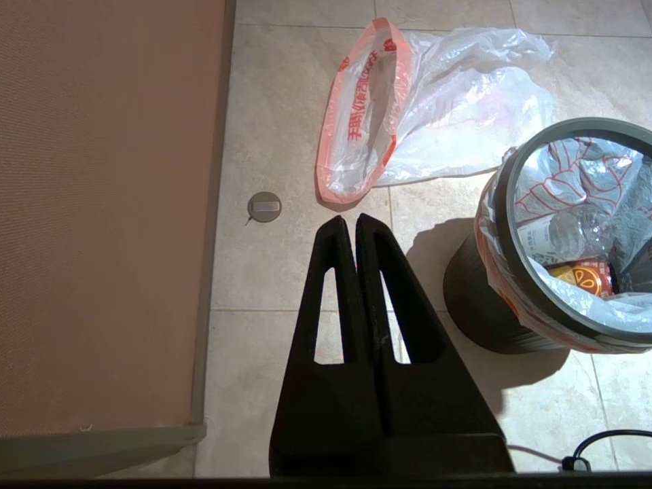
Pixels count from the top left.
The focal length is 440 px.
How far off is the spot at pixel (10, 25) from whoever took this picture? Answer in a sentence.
Seen from the camera, the spot at pixel (10, 25) lies at a depth of 0.25 meters.
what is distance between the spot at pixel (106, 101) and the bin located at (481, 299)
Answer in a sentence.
The bin located at (481, 299) lies at a distance from the spot at pixel (106, 101) of about 0.51 meters.
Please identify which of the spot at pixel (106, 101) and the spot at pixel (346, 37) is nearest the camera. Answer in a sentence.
Of the two, the spot at pixel (106, 101) and the spot at pixel (346, 37), the one nearest the camera is the spot at pixel (106, 101).
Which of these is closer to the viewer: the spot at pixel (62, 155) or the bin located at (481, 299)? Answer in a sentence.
Comparing how far the spot at pixel (62, 155) and the bin located at (481, 299) are from the camera, the nearer is the spot at pixel (62, 155).
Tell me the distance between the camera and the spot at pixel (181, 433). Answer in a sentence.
The estimated depth of the spot at pixel (181, 433) from the camera is 0.53 meters.
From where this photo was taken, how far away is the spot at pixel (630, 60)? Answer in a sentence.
From the viewpoint of this photo, the spot at pixel (630, 60) is 0.98 meters away.
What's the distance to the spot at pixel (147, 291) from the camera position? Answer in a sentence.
The spot at pixel (147, 291) lies at roughly 0.45 meters from the camera.
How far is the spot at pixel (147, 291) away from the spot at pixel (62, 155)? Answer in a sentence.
Going straight from the spot at pixel (147, 291) to the spot at pixel (62, 155) covers 0.18 meters.
